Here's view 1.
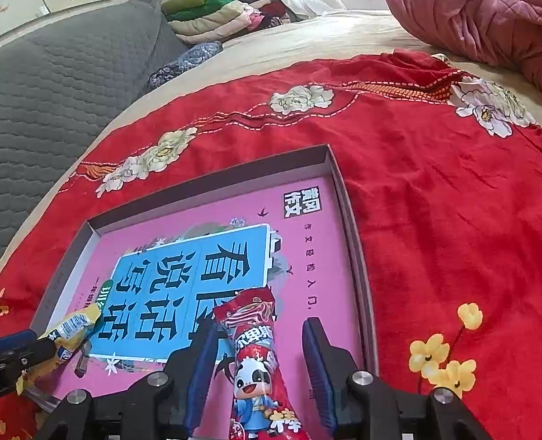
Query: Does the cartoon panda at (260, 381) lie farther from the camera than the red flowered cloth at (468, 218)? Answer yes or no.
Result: no
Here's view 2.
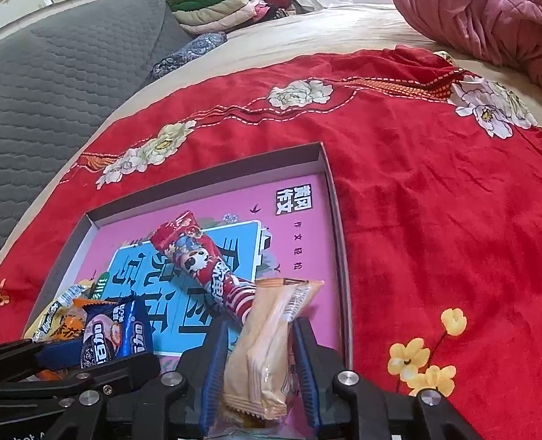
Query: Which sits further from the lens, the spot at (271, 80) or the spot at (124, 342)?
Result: The spot at (271, 80), I'd say.
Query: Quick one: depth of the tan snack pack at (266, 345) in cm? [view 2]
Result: Close to 9.7 centimeters.
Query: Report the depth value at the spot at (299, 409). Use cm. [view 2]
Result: About 10.7 centimeters.
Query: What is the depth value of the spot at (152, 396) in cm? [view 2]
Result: 6.1 centimeters or so.
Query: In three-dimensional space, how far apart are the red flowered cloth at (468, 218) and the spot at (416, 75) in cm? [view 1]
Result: Best guess: 25.8 centimeters.
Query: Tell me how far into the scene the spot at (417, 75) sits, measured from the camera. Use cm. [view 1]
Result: Close to 31.0 centimeters.
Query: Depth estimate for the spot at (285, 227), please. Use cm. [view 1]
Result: It's about 21.6 centimeters away.
